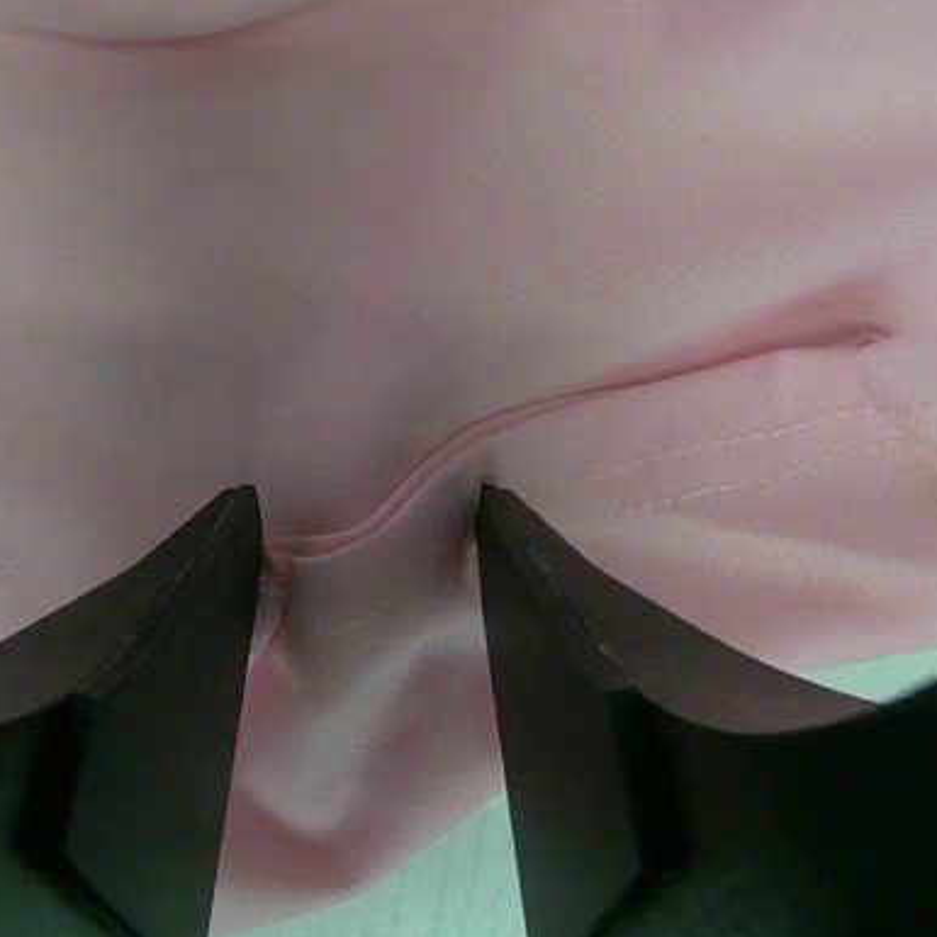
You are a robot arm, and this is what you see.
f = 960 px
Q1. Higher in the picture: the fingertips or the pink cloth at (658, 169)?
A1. The pink cloth at (658, 169)

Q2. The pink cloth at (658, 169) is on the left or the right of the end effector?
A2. Right

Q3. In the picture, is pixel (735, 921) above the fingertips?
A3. No

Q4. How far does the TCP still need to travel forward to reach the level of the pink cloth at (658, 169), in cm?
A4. 3.0 centimeters

